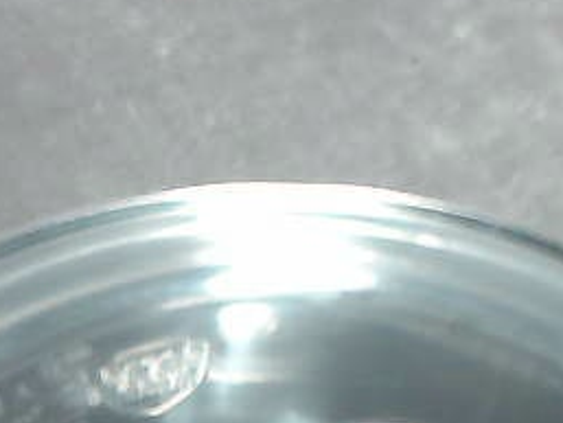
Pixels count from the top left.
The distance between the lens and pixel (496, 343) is 9in.
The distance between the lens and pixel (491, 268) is 9in.
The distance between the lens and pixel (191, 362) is 9in.
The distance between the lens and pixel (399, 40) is 20in.
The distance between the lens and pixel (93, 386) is 9in.
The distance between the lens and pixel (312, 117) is 18in.
